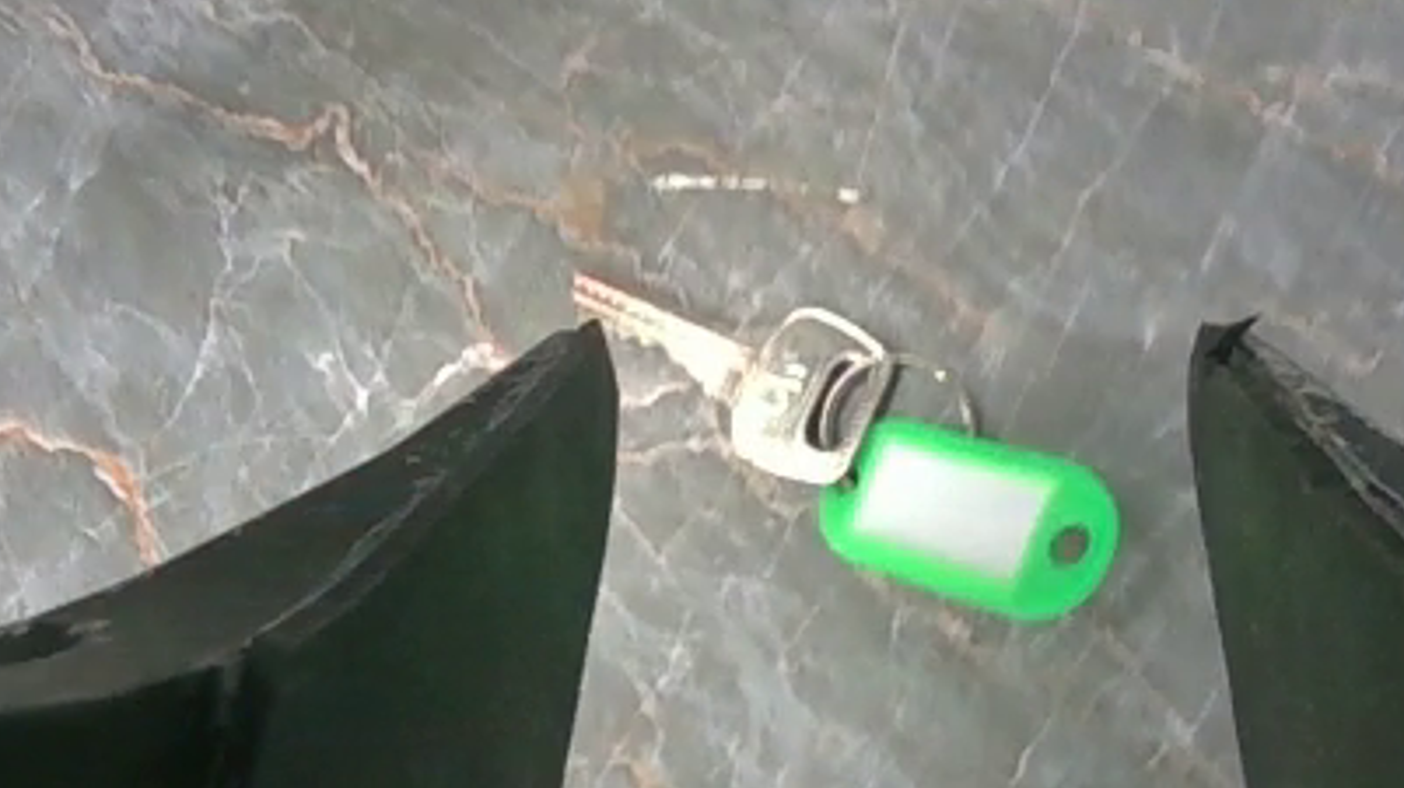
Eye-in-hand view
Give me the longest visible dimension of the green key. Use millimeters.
approximately 39 mm
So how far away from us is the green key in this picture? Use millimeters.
approximately 210 mm
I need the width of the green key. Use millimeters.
approximately 22 mm
